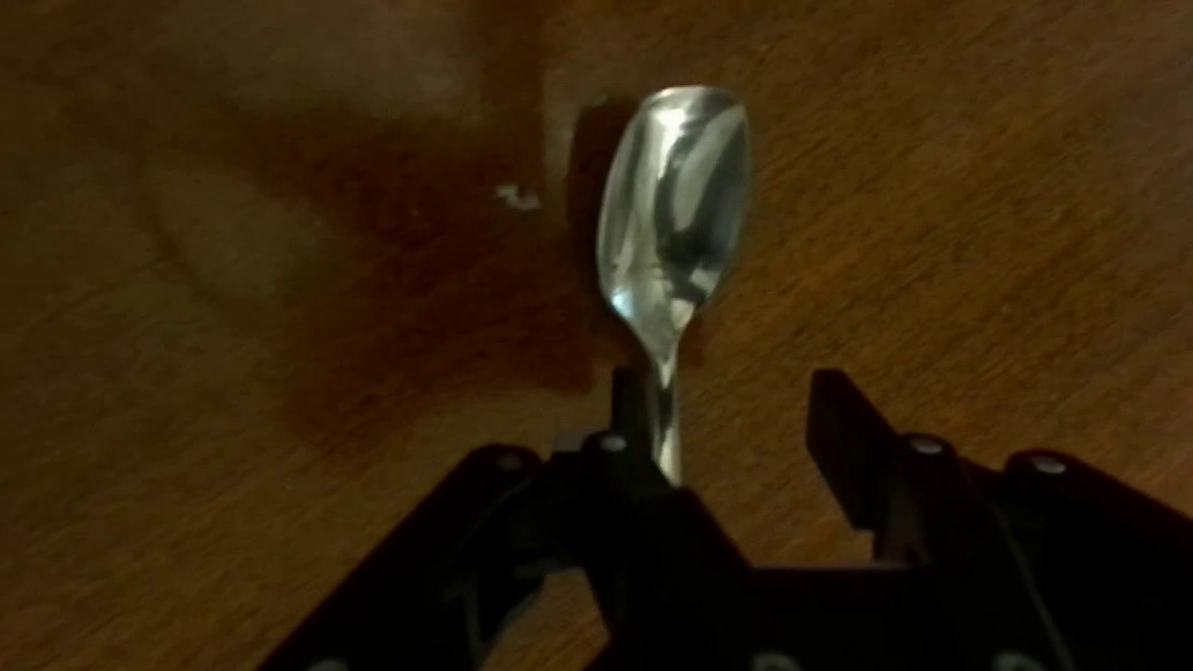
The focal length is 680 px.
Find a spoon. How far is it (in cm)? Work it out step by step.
Location: (673, 208)
Endpoints: (597, 263), (713, 290)
Apparent size = sqrt((713 - 597)^2 + (290 - 263)^2) = 119 px
Real size ≈ 3.3 cm
Distance from the camera = focal length * real size / apparent size = 680 * 3.3 / 119 = 18.9 cm
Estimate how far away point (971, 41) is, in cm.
20.1
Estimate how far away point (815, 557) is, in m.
0.23
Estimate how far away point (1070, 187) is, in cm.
22.6
